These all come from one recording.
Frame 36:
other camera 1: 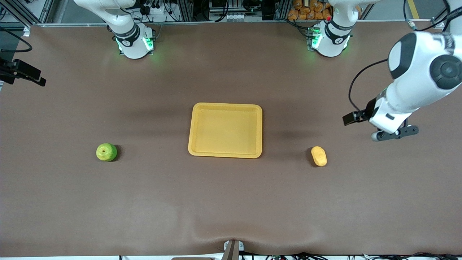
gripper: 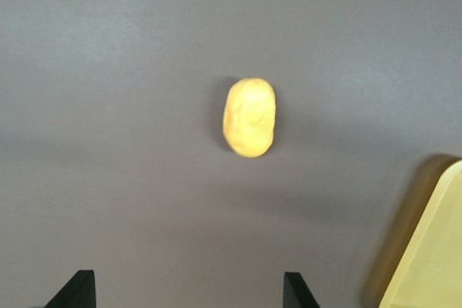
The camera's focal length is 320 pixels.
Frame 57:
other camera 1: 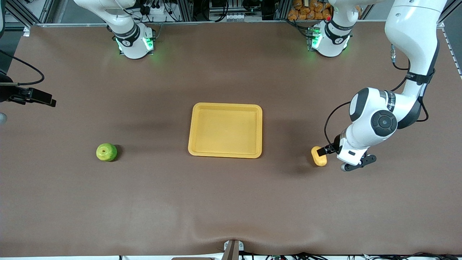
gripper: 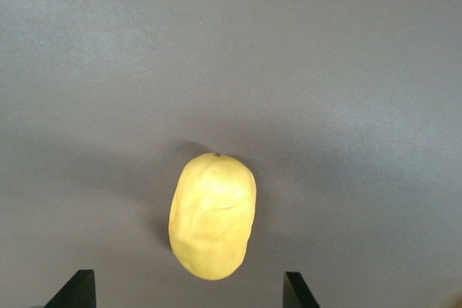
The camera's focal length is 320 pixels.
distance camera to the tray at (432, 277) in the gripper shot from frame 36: 45 centimetres
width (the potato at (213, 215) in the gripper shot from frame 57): 6 centimetres
